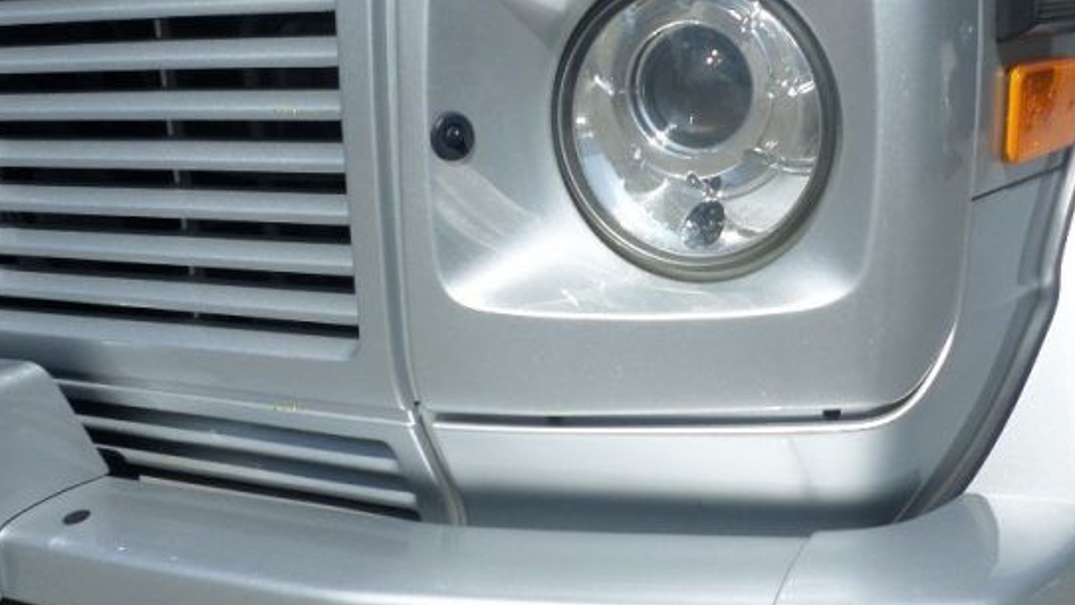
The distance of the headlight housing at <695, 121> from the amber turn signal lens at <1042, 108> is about 0.7 feet.
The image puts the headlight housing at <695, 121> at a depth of 4.4 feet.
